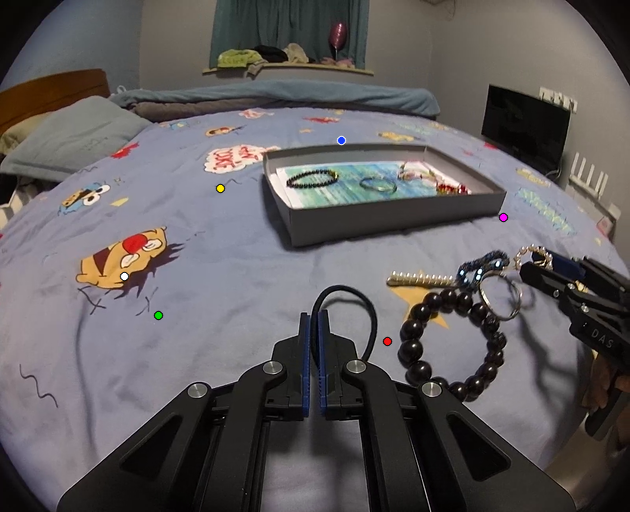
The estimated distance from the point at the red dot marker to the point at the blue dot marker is 48 cm.
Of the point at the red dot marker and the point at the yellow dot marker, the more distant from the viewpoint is the point at the yellow dot marker.
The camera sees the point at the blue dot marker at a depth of 50 cm.
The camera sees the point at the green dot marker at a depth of 13 cm.
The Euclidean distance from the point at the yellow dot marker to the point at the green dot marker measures 20 cm.
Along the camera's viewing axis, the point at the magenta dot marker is 25 cm out.
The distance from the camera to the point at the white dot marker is 16 cm.
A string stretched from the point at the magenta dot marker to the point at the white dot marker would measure 43 cm.
